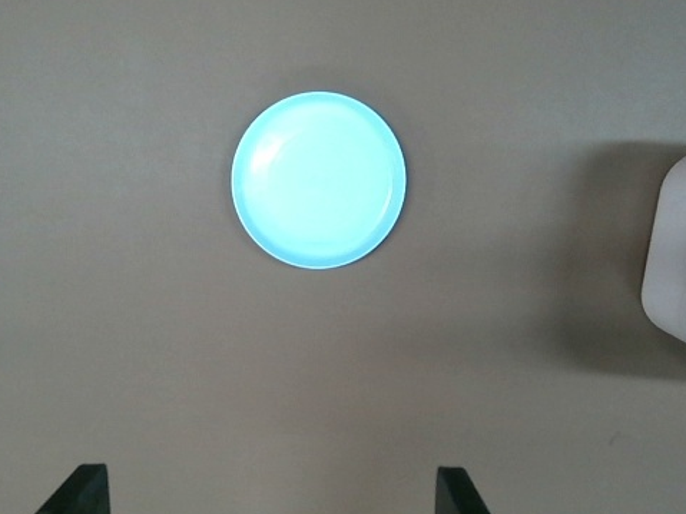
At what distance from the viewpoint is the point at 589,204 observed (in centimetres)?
61.7

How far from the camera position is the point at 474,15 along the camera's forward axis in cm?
59.1

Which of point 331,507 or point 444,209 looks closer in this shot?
point 444,209

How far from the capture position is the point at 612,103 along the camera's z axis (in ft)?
1.981

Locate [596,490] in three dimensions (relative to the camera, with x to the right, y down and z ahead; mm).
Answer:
(300, 277, 659)

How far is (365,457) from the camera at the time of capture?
0.650m

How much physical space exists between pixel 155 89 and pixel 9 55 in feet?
0.537

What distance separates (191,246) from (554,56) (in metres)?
0.435

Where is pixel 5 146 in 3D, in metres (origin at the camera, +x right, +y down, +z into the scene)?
(-0.376, -0.123, 0.598)

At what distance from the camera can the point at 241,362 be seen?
0.633 metres

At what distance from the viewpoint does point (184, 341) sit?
2.062 feet

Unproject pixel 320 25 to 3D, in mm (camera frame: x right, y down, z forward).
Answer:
(-25, -241, 589)

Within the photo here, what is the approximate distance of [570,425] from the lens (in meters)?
0.648

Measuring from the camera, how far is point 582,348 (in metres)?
0.637

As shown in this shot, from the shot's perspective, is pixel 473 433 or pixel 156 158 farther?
pixel 473 433

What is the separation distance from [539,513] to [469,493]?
2.036ft

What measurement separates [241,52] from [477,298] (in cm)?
36.9

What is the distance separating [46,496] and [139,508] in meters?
0.119

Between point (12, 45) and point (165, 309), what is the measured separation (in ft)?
1.082

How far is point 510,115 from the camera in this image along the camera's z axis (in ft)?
1.981
